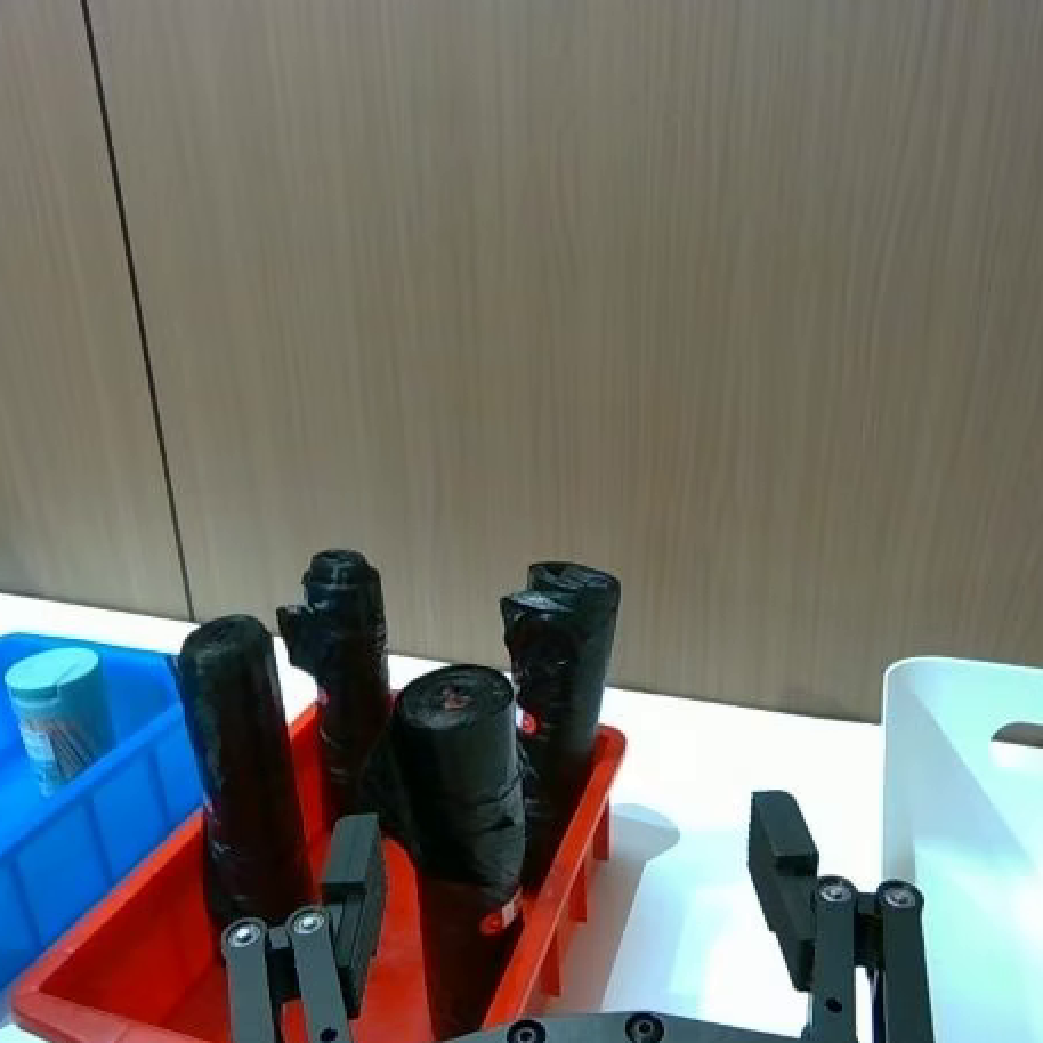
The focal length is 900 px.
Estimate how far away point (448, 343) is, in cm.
60.7
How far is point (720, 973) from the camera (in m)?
0.415
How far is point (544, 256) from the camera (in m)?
0.565
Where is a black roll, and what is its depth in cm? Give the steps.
Location: (259, 877)
Endpoints: (202, 777), (290, 765)
Size in pixels = √((290 - 202)² + (777 - 765)²) = 89 px
Physical size ≈ 3.6 cm
Distance = focal length · physical size / size in pixels = 900 · 3.6 / 89 = 36.4 cm
